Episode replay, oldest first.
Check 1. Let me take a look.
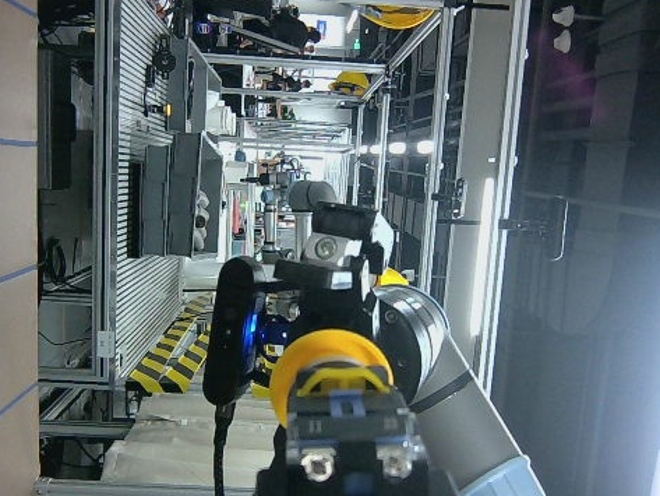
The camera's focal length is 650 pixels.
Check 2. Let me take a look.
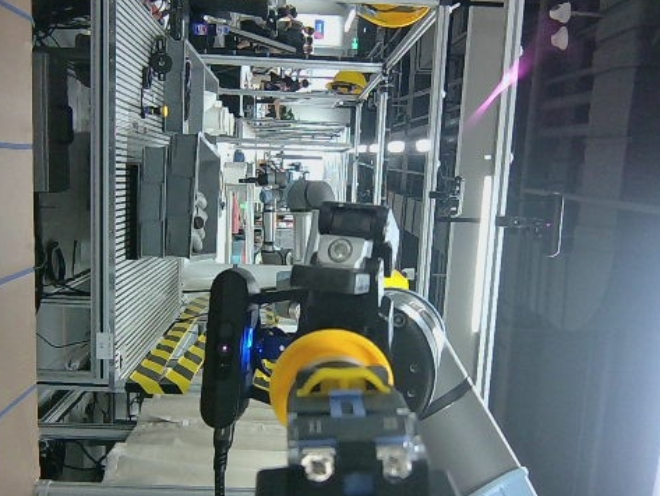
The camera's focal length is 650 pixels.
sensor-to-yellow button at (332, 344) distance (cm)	19
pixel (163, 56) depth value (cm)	235
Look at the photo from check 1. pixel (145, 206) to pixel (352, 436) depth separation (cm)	197
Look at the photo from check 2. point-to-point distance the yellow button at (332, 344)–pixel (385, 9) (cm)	192
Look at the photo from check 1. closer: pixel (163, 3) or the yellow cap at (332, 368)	yellow cap at (332, 368)
